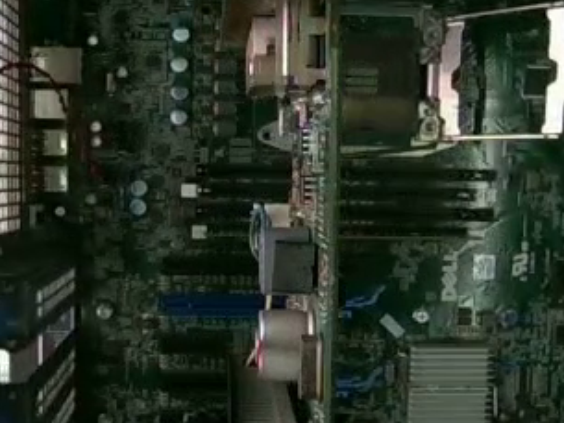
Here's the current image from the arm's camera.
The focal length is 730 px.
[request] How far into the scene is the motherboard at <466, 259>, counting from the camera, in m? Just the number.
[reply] 0.388
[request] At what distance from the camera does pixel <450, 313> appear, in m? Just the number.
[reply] 0.388
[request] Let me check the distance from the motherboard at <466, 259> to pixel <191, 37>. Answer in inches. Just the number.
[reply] 7.2
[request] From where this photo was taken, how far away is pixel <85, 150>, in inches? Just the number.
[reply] 14.3
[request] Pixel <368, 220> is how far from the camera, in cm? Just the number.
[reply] 38.0
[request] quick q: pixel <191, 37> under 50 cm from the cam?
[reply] yes
